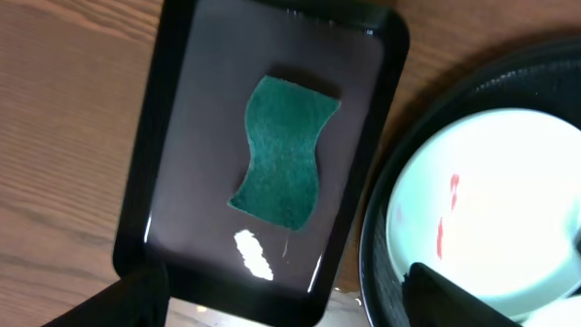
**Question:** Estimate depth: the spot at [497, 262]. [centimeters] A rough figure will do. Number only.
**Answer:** 29

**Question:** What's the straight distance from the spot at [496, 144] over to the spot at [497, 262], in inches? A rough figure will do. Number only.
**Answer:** 4

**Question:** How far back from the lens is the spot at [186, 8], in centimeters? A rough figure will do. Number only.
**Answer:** 26

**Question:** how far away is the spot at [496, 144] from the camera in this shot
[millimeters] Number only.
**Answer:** 276

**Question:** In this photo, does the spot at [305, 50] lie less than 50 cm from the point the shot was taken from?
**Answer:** Yes.

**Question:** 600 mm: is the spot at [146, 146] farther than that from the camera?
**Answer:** No.

